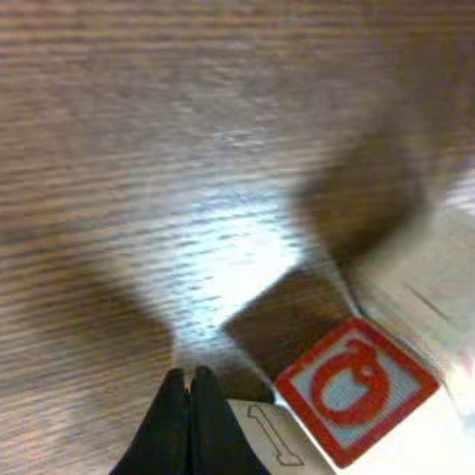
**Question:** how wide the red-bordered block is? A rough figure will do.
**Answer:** 3 cm.

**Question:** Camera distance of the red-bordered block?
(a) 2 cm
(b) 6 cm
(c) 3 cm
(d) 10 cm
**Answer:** (d)

